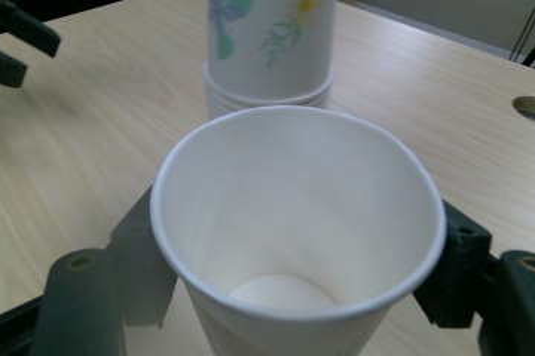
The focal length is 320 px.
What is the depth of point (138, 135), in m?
0.294
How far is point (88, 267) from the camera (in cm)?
6.3
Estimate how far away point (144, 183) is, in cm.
25.6
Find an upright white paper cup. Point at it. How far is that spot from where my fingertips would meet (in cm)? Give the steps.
Where the fingertips would meet: at (280, 196), depth ≈ 11.2 cm
Upright white paper cup: at (297, 229), depth ≈ 11.7 cm
Ahead = object depth - fingertip depth = 11.7 - 11.2 = 0.5 cm
Right of the fingertips ≈ 0.7 cm
Down from the fingertips ≈ 1.2 cm
Total distance = √(ahead² + right² + down²) = √(0.5² + 0.7² + 1.2²) = 1.5 cm
